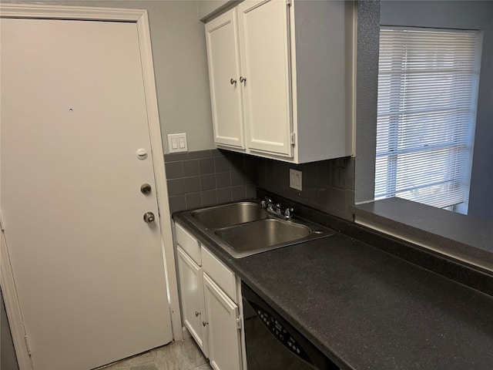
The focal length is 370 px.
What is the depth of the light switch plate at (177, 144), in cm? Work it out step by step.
Edges: (167, 143), (187, 142)
Actual size ≈ 11.8 cm
Size in pixels = √((187 - 167)² + (143 - 142)²) = 20 px
Distance = focal length · actual size / size in pixels = 370 · 11.8 / 20 = 218.3 cm
